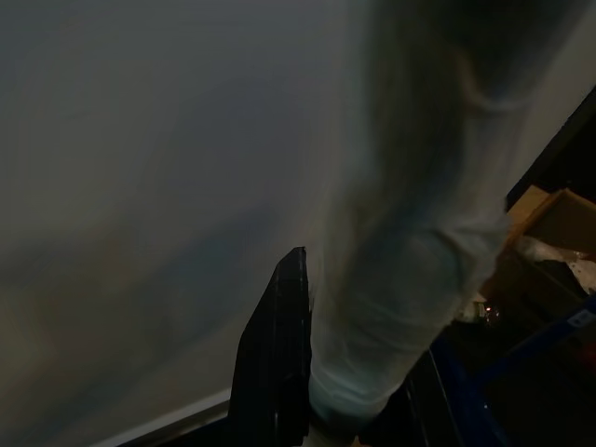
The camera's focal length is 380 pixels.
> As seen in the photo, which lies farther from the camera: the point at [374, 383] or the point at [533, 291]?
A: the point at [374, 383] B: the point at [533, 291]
B
